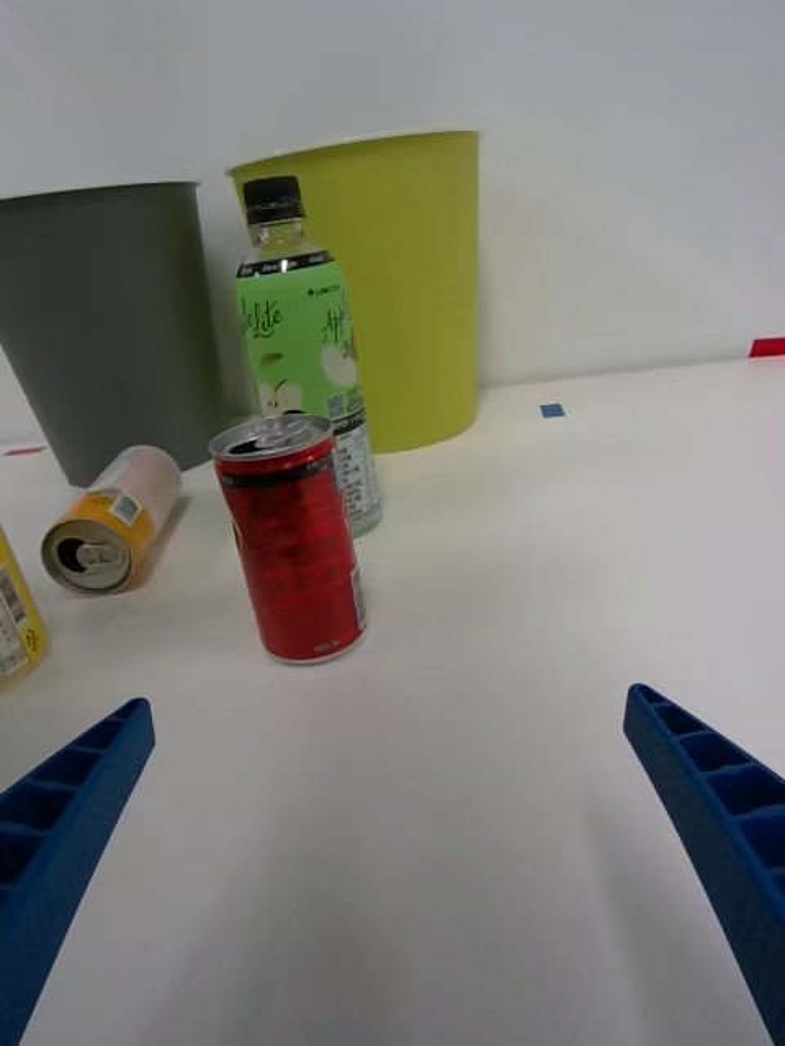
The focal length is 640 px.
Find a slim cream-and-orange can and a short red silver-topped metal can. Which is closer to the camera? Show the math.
Slim cream-and-orange can: at (113, 522), depth ≈ 37.0 cm
Short red silver-topped metal can: at (293, 540), depth ≈ 26.6 cm
Comparison: 26.6 < 37.0
Closer: short red silver-topped metal can
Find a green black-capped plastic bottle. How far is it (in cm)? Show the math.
Location: (306, 353)
Edges: (251, 369), (355, 349)
Span in pixels = √((355 - 251)² + (369 - 349)²) = 106 px
True span ≈ 6.0 cm
Depth = focal length × true span / span in pixels = 640 × 6.0 / 106 = 36.2 cm
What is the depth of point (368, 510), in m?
0.407
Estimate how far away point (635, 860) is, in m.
0.194
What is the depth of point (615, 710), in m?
0.251
